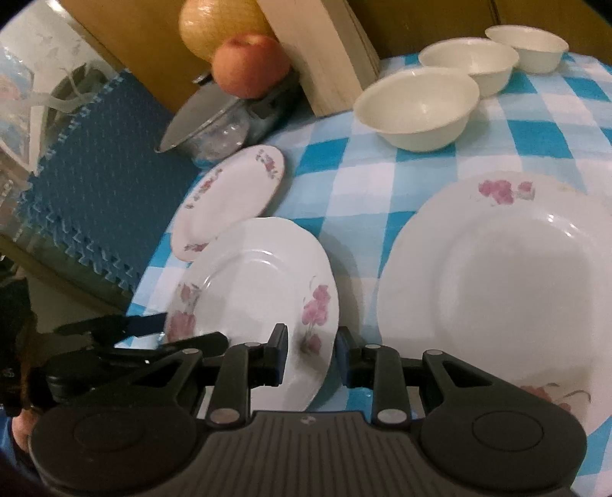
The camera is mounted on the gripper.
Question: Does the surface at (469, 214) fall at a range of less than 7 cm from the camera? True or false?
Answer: False

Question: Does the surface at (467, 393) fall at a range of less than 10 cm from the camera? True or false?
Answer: True

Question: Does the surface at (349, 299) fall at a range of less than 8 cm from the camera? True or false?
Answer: False

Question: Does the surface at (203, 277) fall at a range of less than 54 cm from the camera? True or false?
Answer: True

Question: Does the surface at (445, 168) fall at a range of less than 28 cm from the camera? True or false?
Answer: True

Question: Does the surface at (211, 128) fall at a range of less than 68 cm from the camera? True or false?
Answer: True

